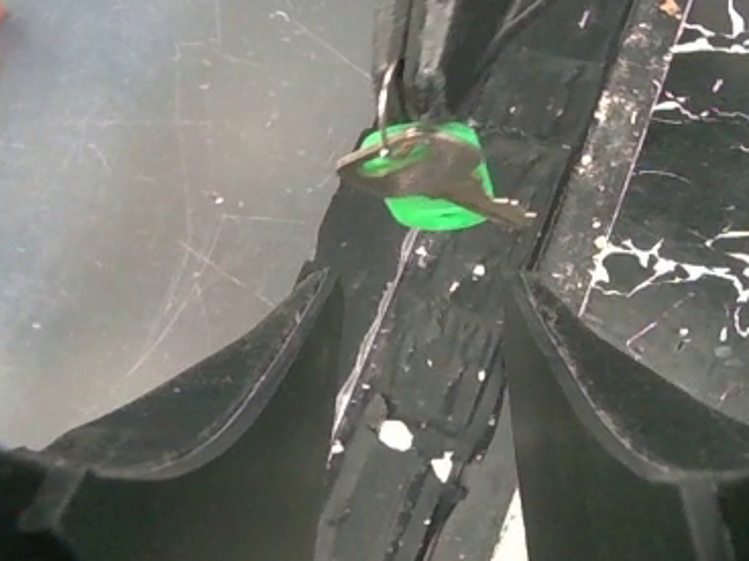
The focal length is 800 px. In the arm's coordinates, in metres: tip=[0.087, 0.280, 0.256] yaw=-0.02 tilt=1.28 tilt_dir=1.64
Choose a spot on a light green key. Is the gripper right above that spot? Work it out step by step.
Light green key: pixel (430, 175)
Going straight down, the gripper lands at: (592, 428)
Offset right in the image ≈ 0.005 m (measured in the arm's xy plane; from this camera angle, the point appears left of the landing spot)
Offset up in the image ≈ 0.019 m
Image right, in the arm's axes = (cos(yaw), sin(yaw)) = (cos(-0.02), sin(-0.02)) = (1.000, -0.020)
Image up, in the arm's axes = (-sin(yaw), cos(yaw)) = (0.020, 1.000)
Move = offset right × image right + offset up × image up = 0.005 × (1.000, -0.020) + 0.019 × (0.020, 1.000) = (0.005, 0.019) m
New position = tip + move = (0.087, 0.280) + (0.005, 0.019) = (0.092, 0.299) m
Distance to move = √(0.005² + 0.019²) = 0.01965 m
Lined up (within 0.02 m)? 0.01965 < 0.02, so yes
